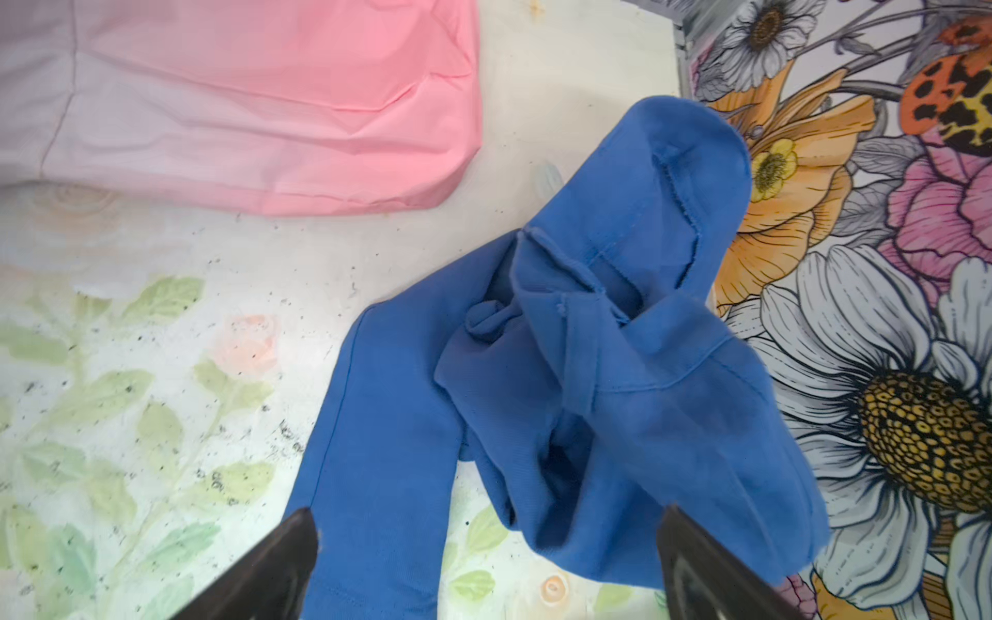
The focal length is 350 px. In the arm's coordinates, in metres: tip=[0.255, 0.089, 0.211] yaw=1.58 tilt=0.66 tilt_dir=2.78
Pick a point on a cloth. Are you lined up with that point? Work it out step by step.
Cloth: pixel (556, 362)
Going straight down, the gripper lands at: (419, 430)
Gap right in the picture ≈ 0.047 m
Gap up in the picture ≈ 0.044 m
Picture right, in the arm's axes = (cos(yaw), sin(yaw)) = (cos(1.58), sin(1.58)) = (-0.009, 1.000)
Picture up, in the arm's axes = (-sin(yaw), cos(yaw)) = (-1.000, -0.009)
Move = gap right × picture right + gap up × picture up = 0.047 × (-0.009, 1.000) + 0.044 × (-1.000, -0.009) = (-0.044, 0.047) m
New position = tip + move = (0.255, 0.089) + (-0.044, 0.047) = (0.211, 0.136) m
Distance to move = √((-0.044)² + 0.047²) = 0.064 m
Lined up (within 0.02 m)? 0.064 ≥ 0.02, so no
